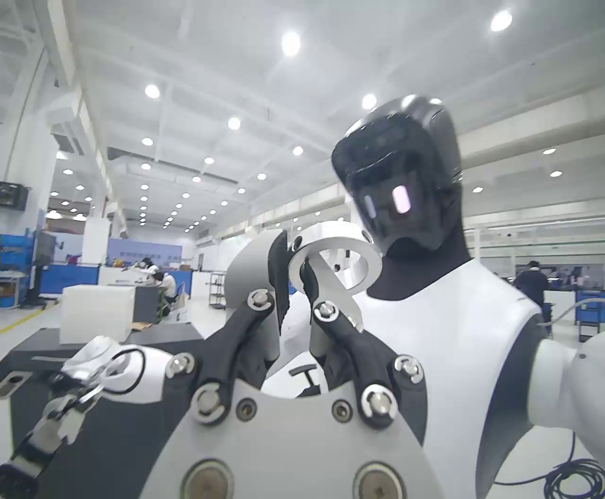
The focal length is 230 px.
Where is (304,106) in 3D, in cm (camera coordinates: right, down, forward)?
(17.9, -288.1, 437.3)

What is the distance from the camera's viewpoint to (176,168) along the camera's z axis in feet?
21.962

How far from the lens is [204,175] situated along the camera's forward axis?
7050mm

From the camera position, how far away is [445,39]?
297.3cm

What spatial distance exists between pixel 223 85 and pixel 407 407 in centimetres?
517.6

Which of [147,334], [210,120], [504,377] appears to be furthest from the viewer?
[210,120]

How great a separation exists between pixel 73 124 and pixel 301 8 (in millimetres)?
4834

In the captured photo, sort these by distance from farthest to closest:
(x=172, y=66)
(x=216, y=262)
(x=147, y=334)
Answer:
1. (x=216, y=262)
2. (x=172, y=66)
3. (x=147, y=334)

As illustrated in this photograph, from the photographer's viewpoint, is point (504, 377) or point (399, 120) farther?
point (399, 120)

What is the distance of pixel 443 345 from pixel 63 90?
6371 mm

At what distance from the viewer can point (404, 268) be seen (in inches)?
13.63

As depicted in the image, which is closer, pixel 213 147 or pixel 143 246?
pixel 213 147

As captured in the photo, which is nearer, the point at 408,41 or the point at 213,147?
the point at 408,41

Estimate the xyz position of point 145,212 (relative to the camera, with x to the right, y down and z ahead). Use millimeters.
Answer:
(-5029, -1359, 7430)

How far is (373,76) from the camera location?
12.062 feet

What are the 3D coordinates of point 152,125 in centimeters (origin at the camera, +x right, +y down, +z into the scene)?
(-324.6, -290.8, 497.2)

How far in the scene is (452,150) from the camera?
11.45 inches

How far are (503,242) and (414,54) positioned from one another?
618.8 cm

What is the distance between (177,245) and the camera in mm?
7403

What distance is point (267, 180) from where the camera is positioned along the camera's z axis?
7139 millimetres

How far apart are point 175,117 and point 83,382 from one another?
5.851m

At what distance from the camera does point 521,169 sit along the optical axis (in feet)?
14.880

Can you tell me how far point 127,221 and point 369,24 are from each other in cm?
823.5
